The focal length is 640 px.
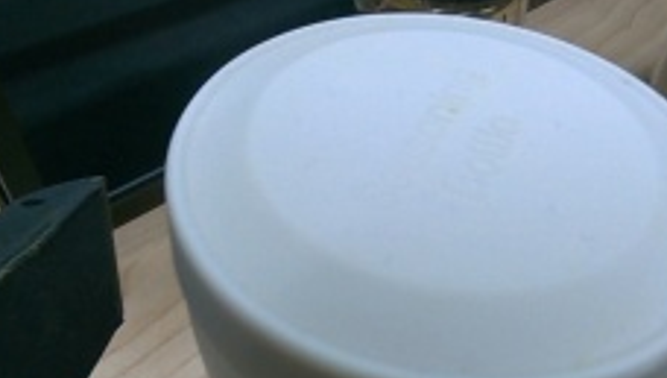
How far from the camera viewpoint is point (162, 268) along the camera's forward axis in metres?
0.236

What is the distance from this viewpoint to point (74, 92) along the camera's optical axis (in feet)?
0.905

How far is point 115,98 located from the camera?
27.4cm

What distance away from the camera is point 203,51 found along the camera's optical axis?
30.4cm

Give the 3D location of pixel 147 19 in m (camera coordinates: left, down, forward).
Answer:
(0.093, -0.085, 0.323)

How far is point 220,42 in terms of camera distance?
311mm

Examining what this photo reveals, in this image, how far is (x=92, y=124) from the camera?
26.1cm

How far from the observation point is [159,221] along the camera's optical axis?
0.253 m

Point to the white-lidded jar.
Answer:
(451, 276)

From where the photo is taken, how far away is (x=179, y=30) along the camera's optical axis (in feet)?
1.039

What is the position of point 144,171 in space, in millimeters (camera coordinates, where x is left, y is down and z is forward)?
(71, -7, 243)
